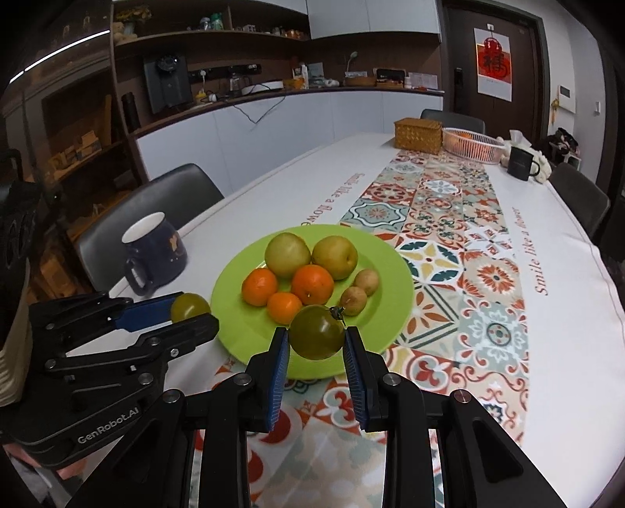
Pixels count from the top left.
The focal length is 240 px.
Where along the depth axis is the dark blue mug near (154, 252), counting from the camera in mm? A rough figure will do.
The dark blue mug near (154, 252) sits about 274mm away.

What margin of depth does the green plate near (387, 309) have over point (179, 346) in mm? A rough figure will do.
That's about 113mm.

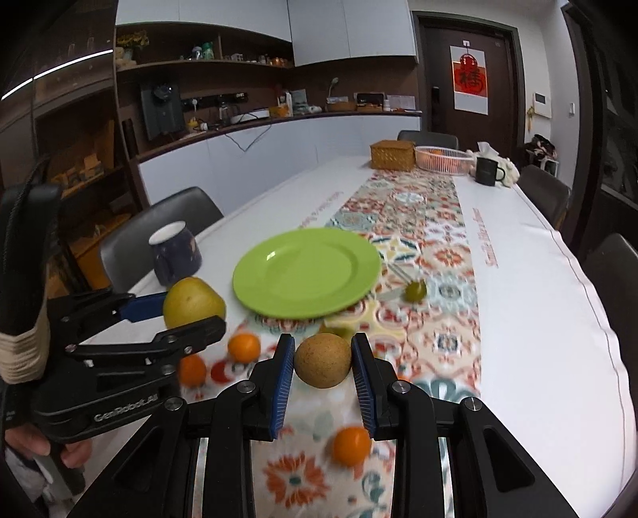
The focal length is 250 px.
Where along the depth axis is the small brown round fruit near (323, 360), counting from the camera in mm? A rough figure will do.
The small brown round fruit near (323, 360) sits about 103mm away.

What margin of depth does point (514, 169) have over the pear near (193, 300) in mm? A rough figure will do.
That's about 559mm.

